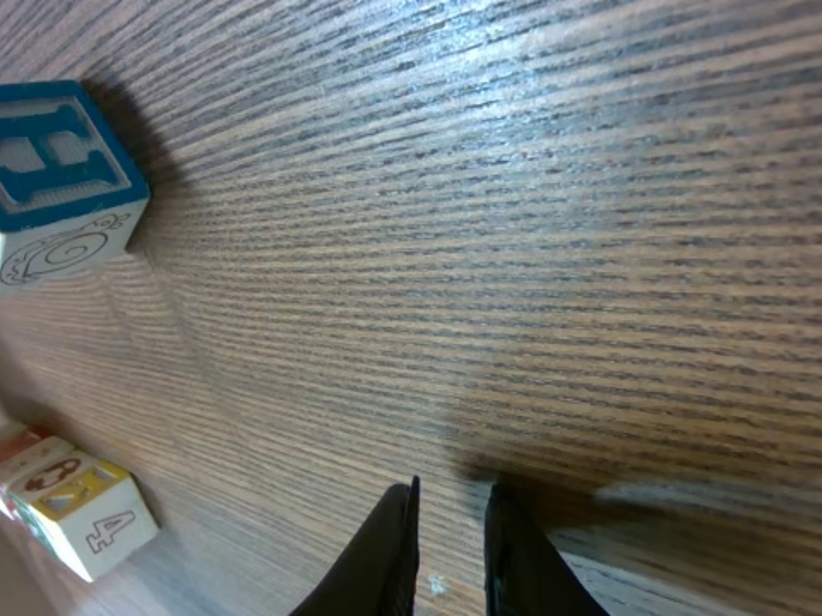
1. Give the sideways, vertical and forward/back distances from the fingertips to the blue-faced cube near (x=26, y=180). (in inches) Roughly is fine. Count left and up and forward as positive.
[3, 2, 1]
